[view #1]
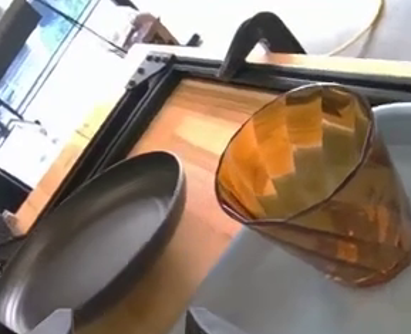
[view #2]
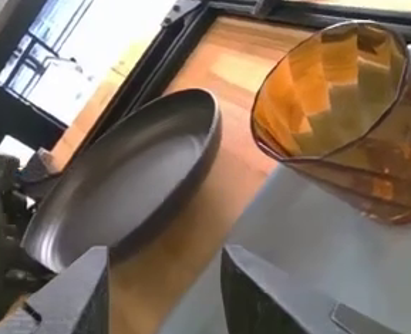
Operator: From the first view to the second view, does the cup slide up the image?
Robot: yes
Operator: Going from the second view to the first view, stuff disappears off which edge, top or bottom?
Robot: bottom
